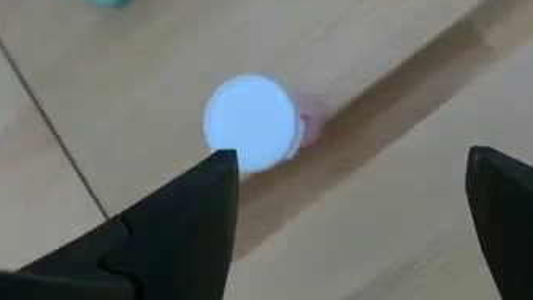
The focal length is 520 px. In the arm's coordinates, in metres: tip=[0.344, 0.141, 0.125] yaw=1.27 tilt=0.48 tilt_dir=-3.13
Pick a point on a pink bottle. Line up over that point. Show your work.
Pink bottle: pixel (256, 124)
Where the gripper would land: (371, 152)
Gap right in the picture ≈ -0.026 m
Gap up in the picture ≈ 0.011 m
Picture right, in the arm's axes = (cos(yaw), sin(yaw)) = (cos(1.27), sin(1.27)) = (0.296, 0.955)
Picture up, in the arm's axes = (-sin(yaw), cos(yaw)) = (-0.955, 0.296)
Move = gap right × picture right + gap up × picture up = -0.026 × (0.296, 0.955) + 0.011 × (-0.955, 0.296) = (-0.018, -0.022) m
New position = tip + move = (0.344, 0.141) + (-0.018, -0.022) = (0.326, 0.119) m
Length of the move = √((-0.018)² + (-0.022)²) = 0.028 m
Already lined up (within 0.02 m)? 0.028 ≥ 0.02, so no
